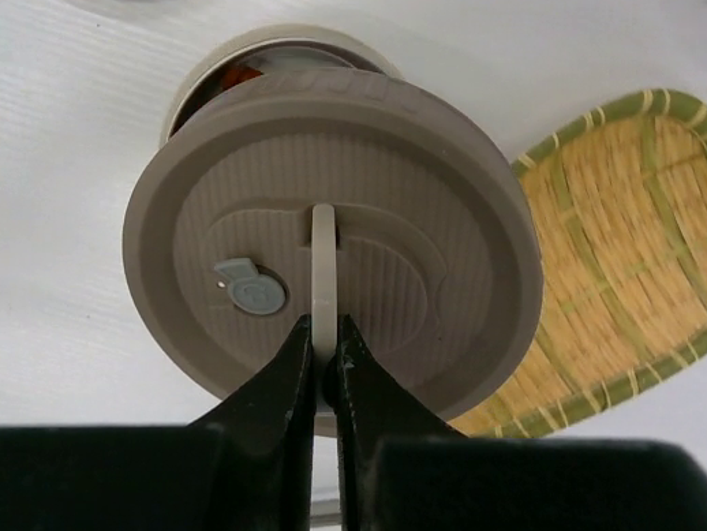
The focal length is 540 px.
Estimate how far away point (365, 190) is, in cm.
13.1
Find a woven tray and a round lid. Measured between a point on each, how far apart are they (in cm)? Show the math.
Woven tray: at (642, 194), depth ≈ 28.2 cm
Round lid: at (438, 255), depth ≈ 13.7 cm
Gap in the image plane ≈ 14.0 cm
Depth gap = 28.2 − 13.7 = 14.5 cm
Distance = √(gap in the image plane² + depth gap²) = √(14.0² + 14.5²) = 20.2 cm
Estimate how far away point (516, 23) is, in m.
0.253
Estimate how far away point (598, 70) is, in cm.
26.5
